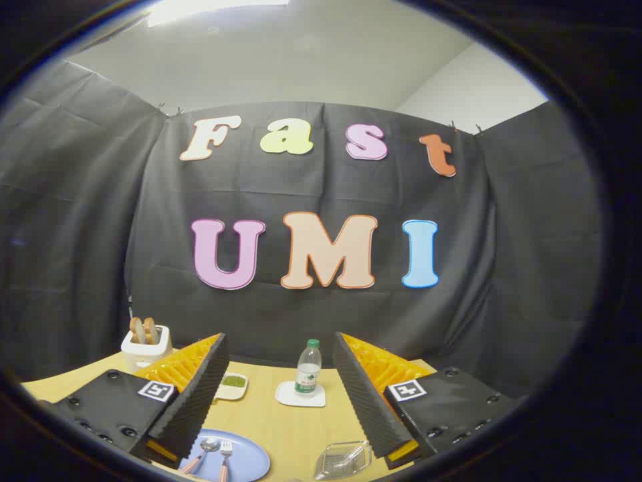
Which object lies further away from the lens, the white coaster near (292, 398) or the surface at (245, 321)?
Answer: surface at (245, 321)
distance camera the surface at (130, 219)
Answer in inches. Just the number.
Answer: 30.0
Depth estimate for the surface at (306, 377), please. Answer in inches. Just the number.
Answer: 17.8
